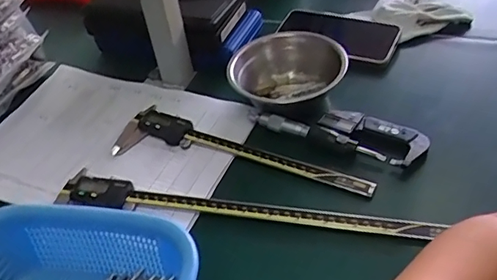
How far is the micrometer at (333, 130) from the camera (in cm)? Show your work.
Endpoints: (252, 109), (418, 157)
True size ≈ 18.3 cm
Size in the image = √((418 - 252)² + (157 - 109)²) = 173 px
Focal length ≈ 510 px
Depth = focal length · true size / size in the image = 510 · 18.3 / 173 = 53.9 cm
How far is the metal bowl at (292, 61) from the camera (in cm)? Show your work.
Endpoints: (226, 72), (347, 72)
True size ≈ 13.6 cm
Size in the image = 347 - 226 = 121 px
Depth = focal length · true size / size in the image = 510 · 13.6 / 121 = 57.3 cm
